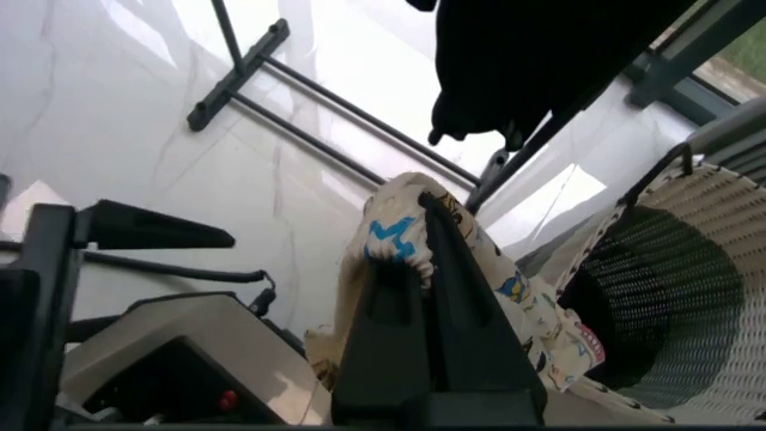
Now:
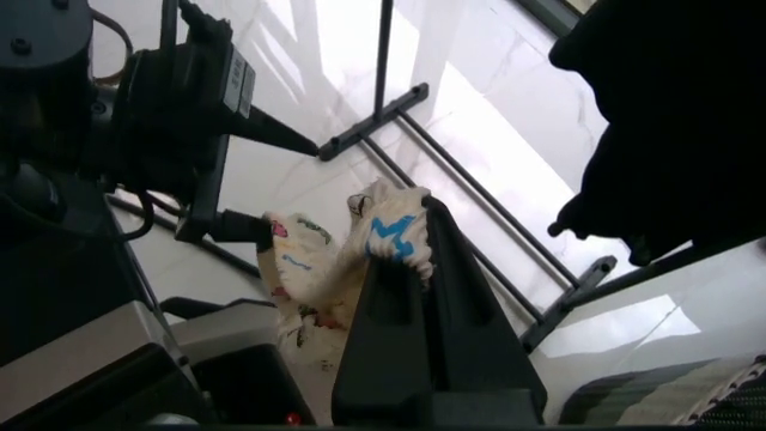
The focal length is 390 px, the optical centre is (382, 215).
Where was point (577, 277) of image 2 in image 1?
[478, 176]
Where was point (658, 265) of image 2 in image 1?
[531, 143]
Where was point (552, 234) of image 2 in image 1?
[432, 142]
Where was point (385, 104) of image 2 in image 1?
[244, 54]
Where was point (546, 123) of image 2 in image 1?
[416, 33]
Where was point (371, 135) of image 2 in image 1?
[240, 90]
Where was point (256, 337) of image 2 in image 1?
[167, 332]
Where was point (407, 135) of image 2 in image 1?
[279, 81]
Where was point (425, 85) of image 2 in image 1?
[283, 21]
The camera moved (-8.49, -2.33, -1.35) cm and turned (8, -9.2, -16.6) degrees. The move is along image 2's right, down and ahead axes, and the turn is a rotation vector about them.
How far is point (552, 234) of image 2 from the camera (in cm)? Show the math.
In image 1: (432, 142)
Lens distortion: small
Corrected for the turn = (432, 142) rotated by (-8, 9.2, 16.6) degrees = (507, 222)
Parallax in x = 507 − 552 = -45 px
Pixels from centre = 507 − 382 = 125 px
Depth = (focal length × move right − pixels from centre × move ahead) ÷ parallax = (390 × (-8.49) − 125 × (-1.35)) ÷ (-45) = (-3311.1 − (-168.75)) ÷ (-45) = -3142.35 ÷ (-45) = 69.8 cm
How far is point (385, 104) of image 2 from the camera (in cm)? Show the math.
In image 1: (244, 54)
Lens distortion: small
Corrected for the turn = (244, 54) rotated by (-8, 9.2, 16.6) degrees = (355, 97)
Parallax in x = 355 − 385 = -30 px
Pixels from centre = 355 − 382 = -27 px
Depth = (focal length × move right − pixels from centre × move ahead) ÷ parallax = (390 × (-8.49) − (-27) × (-1.35)) ÷ (-30) = (-3311.1 − 36.45) ÷ (-30) = -3347.55 ÷ (-30) = 111.6 cm
